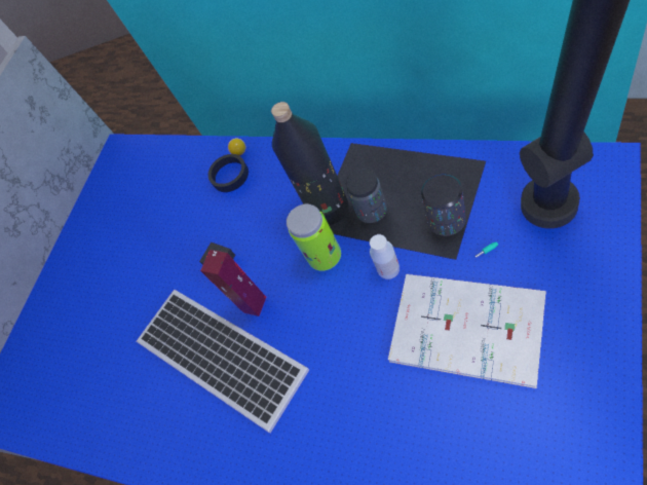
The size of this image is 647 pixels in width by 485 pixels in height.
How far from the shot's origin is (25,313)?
4.225 feet

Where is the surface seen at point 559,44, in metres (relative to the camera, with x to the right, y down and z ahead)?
(0.538, -0.451, 1.281)

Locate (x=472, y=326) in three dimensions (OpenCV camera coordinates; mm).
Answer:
(260, 146, 977)

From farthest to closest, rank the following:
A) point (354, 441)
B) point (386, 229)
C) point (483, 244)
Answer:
point (386, 229) > point (483, 244) > point (354, 441)

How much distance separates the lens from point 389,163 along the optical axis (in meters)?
1.211

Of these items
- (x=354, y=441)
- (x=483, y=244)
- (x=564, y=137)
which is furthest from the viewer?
(x=483, y=244)

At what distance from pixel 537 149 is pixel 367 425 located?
53.7cm

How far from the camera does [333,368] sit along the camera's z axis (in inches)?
40.29

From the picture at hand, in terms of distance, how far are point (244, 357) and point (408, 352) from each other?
30.9 centimetres

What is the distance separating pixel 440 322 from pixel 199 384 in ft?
1.531

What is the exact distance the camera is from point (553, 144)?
85.8 cm

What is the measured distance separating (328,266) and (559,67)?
0.555 metres

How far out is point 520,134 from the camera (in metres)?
1.575

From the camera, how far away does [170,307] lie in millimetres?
1165

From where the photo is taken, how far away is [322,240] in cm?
103.9

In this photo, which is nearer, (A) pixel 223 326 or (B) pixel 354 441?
(B) pixel 354 441

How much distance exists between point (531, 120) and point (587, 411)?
2.909ft

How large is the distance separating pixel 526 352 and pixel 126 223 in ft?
3.058

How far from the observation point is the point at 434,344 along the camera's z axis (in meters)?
0.979

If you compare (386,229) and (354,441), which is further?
(386,229)

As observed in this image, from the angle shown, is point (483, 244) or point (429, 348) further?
point (483, 244)

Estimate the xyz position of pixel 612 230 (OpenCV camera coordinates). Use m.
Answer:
(0.518, -0.021, 1.006)

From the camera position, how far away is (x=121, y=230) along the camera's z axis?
52.42 inches
